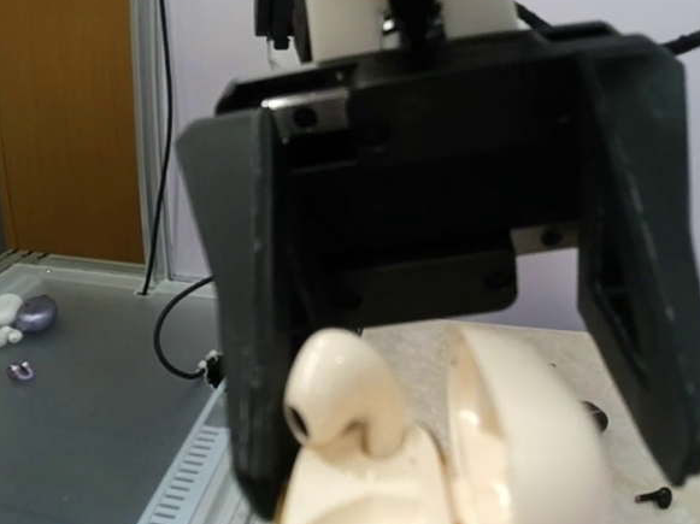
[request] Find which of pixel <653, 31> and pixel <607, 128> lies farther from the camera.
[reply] pixel <653, 31>
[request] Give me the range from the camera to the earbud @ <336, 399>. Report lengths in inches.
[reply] 3.6
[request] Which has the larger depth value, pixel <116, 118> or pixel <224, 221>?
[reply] pixel <116, 118>
